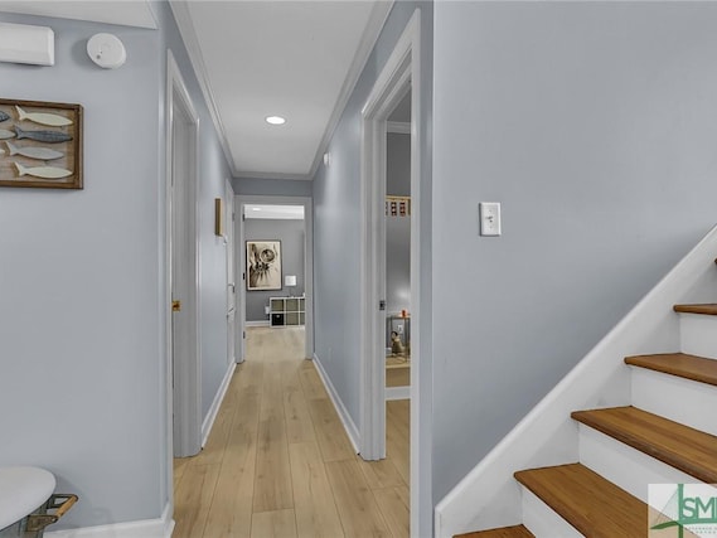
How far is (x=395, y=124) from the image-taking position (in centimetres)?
346

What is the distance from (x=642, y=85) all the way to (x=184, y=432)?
2972 mm

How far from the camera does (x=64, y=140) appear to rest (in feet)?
5.65

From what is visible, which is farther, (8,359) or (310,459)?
(310,459)

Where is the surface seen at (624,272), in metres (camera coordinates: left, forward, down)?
(-1.06, 1.69, 0.01)

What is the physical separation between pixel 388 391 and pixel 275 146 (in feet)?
8.61

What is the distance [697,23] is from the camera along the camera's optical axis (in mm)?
1737

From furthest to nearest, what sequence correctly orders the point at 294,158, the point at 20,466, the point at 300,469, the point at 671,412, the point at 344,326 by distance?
the point at 294,158 → the point at 344,326 → the point at 300,469 → the point at 20,466 → the point at 671,412

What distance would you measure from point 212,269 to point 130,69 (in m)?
1.79

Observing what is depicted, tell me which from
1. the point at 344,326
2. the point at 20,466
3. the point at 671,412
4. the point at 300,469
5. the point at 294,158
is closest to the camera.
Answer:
the point at 671,412

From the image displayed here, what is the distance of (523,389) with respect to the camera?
1.60 m

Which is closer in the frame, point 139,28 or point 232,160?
point 139,28

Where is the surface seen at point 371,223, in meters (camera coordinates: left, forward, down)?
(-0.08, 2.54, -0.27)

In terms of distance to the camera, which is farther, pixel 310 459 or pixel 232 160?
pixel 232 160

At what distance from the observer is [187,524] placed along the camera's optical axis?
6.59 ft

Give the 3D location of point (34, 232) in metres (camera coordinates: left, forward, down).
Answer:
(1.26, 1.73, -0.14)

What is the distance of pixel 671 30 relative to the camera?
1.72 metres

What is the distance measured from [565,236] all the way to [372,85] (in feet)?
4.41

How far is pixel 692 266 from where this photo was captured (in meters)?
1.68

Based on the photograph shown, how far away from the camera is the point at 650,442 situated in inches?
50.0

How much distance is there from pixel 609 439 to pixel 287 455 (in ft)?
6.25

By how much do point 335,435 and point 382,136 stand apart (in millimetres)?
2011

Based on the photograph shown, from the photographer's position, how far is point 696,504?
1.13 meters
